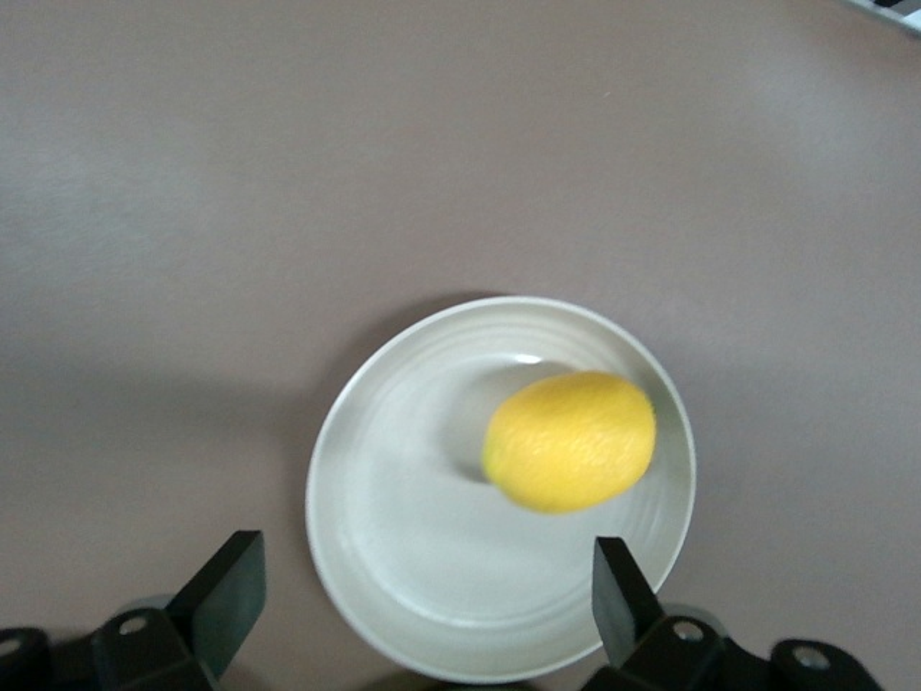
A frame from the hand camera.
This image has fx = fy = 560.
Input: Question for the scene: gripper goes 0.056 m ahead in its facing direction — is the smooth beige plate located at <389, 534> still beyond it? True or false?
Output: true
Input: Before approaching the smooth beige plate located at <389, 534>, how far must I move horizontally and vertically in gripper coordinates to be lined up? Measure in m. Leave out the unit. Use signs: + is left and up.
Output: 0.028, -0.041
